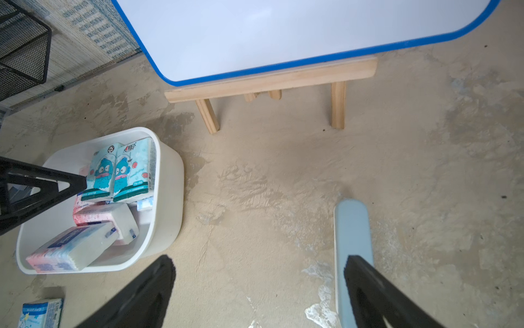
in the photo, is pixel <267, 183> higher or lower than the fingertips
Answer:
Pixel <267, 183> is higher in the photo.
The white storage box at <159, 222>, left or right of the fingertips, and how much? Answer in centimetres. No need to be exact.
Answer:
Something like 12 centimetres to the left.
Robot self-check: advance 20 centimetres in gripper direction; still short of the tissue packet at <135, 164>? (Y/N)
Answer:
N
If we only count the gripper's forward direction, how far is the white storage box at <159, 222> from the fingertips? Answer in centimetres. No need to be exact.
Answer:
The white storage box at <159, 222> is 10 centimetres ahead.
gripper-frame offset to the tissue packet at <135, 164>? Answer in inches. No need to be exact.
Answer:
In the end effector's own frame, reaching the tissue packet at <135, 164> takes a move of 7 inches to the left, 1 inch down and 6 inches forward.
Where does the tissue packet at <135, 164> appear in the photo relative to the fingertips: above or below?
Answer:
The tissue packet at <135, 164> appears above the fingertips in the photo.
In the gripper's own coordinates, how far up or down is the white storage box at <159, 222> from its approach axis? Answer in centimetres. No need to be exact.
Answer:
The TCP, moving up or down in the gripper's own frame to center on the white storage box at <159, 222>, needs to go 7 centimetres down.
